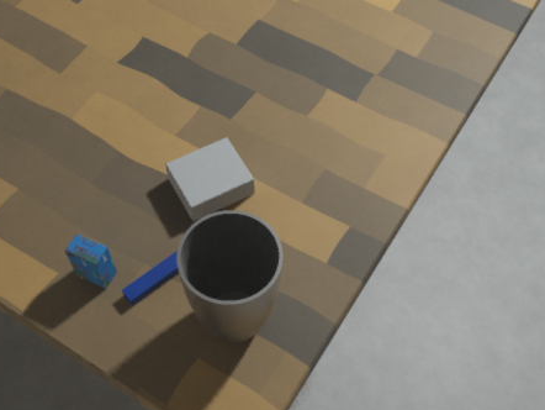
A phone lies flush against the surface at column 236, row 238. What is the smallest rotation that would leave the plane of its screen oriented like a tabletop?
Approximately 86 deg

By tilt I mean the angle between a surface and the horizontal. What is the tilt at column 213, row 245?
Approximately 86 deg

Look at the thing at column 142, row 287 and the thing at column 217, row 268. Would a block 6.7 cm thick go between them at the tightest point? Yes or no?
No

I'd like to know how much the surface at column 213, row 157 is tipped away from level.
Approximately 0 deg

